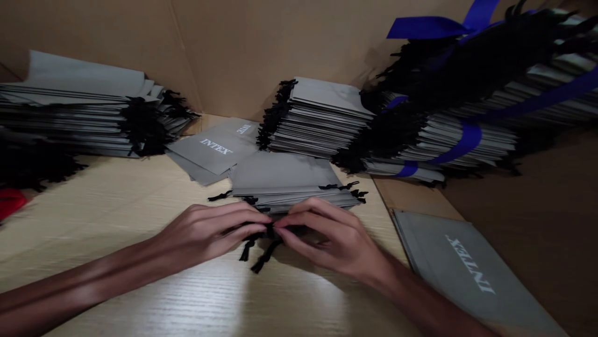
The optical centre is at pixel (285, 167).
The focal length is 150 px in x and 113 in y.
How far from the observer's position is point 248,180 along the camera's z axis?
0.302 meters

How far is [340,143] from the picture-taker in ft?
1.094

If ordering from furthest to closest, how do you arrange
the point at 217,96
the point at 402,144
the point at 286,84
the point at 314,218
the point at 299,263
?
the point at 217,96 → the point at 286,84 → the point at 402,144 → the point at 299,263 → the point at 314,218

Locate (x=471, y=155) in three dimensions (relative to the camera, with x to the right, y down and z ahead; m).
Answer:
(0.317, -0.026, 0.250)

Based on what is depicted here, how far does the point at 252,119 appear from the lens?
0.500 meters

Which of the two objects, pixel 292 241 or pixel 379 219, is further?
pixel 379 219

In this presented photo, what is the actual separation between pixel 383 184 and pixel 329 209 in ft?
0.873

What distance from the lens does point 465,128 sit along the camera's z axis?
0.771 ft

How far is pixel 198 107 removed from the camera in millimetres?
486

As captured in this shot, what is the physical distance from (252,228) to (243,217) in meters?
0.037

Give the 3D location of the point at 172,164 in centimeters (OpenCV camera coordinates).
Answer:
(-23.9, -0.7, 31.1)

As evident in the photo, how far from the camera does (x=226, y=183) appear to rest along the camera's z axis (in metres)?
0.298

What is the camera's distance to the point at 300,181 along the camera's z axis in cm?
31.6

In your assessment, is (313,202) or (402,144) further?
(402,144)

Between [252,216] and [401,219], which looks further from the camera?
[401,219]

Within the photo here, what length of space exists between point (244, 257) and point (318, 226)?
0.430 ft

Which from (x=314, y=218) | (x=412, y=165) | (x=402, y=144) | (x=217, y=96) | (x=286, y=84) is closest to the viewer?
(x=314, y=218)

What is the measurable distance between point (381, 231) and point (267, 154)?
0.313 m

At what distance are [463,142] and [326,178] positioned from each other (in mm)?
235

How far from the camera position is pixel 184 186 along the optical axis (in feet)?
0.917

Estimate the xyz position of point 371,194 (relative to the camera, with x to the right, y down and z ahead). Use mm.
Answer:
(198, 82, 337)

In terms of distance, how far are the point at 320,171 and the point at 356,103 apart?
0.785ft

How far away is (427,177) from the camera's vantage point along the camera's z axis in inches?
12.94
